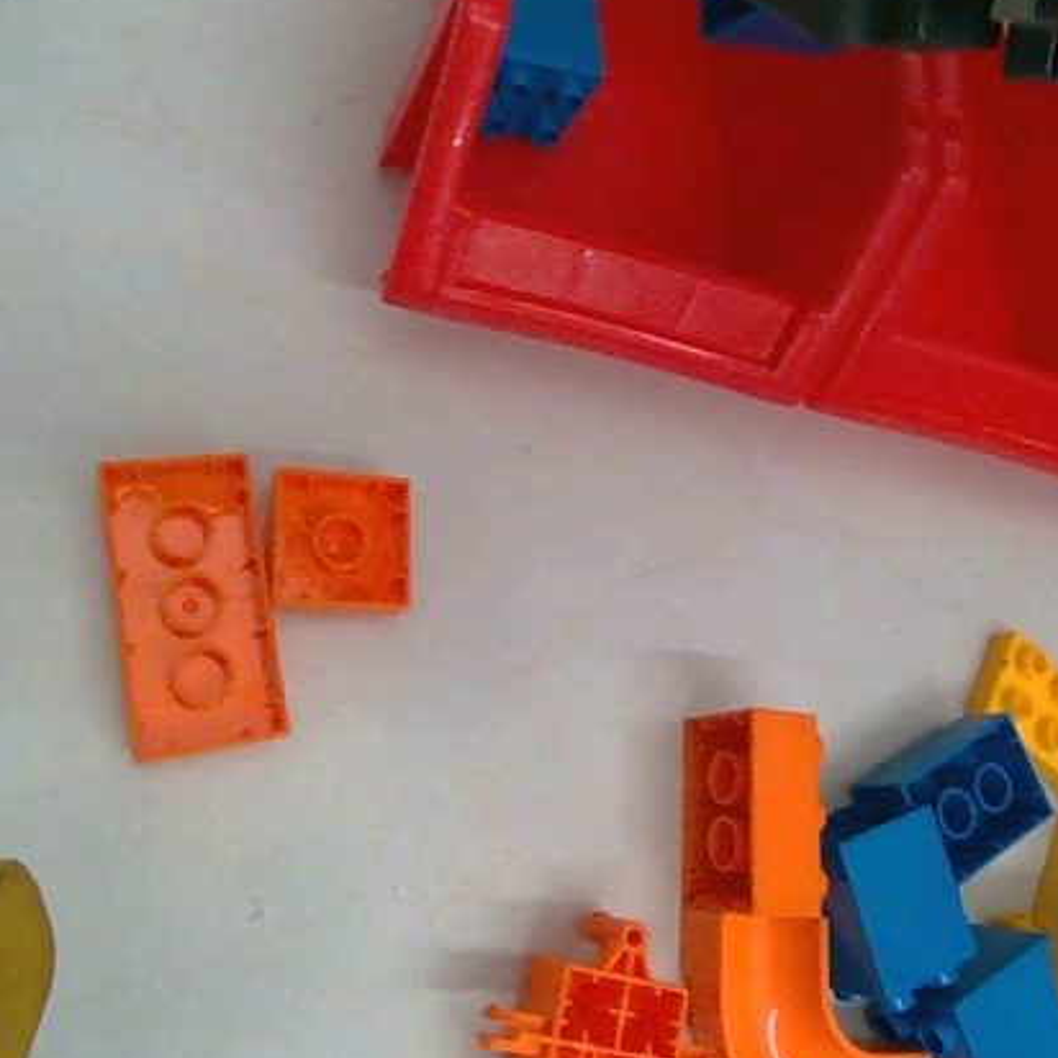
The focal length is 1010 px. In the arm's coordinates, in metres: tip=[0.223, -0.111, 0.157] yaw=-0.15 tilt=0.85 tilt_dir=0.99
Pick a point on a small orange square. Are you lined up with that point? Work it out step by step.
Small orange square: at (340, 522)
Where the gripper would land, going straight down: (267, 876)
Offset right in the image ~ 0.010 m
Offset up in the image ~ 0.079 m
Image right, in the arm's axes = (cos(yaw), sin(yaw)) = (cos(-0.15), sin(-0.15)) = (0.989, -0.149)
Image up, in the arm's axes = (-sin(yaw), cos(yaw)) = (0.149, 0.989)
Move = offset right * image right + offset up * image up = 0.010 * (0.989, -0.149) + 0.079 * (0.149, 0.989) = (0.022, 0.077) m
New position = tip + move = (0.223, -0.111) + (0.022, 0.077) = (0.245, -0.034) m
Length of the move = sqrt(0.022**2 + 0.077**2) = 0.080 m
Lined up (within 0.02 m)? 0.080 >= 0.02, so no
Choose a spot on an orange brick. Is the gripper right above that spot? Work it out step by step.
Orange brick: at (186, 555)
Where the gripper would land, going straight down: (267, 876)
Offset right in the image ~ -0.023 m
Offset up in the image ~ 0.066 m
Image right, in the arm's axes = (cos(yaw), sin(yaw)) = (cos(-0.15), sin(-0.15)) = (0.989, -0.149)
Image up, in the arm's axes = (-sin(yaw), cos(yaw)) = (0.149, 0.989)
Move = offset right * image right + offset up * image up = -0.023 * (0.989, -0.149) + 0.066 * (0.149, 0.989) = (-0.013, 0.069) m
New position = tip + move = (0.223, -0.111) + (-0.013, 0.069) = (0.210, -0.042) m
Length of the move = sqrt((-0.013)**2 + 0.069**2) = 0.070 m
Lined up (within 0.02 m)? 0.070 >= 0.02, so no
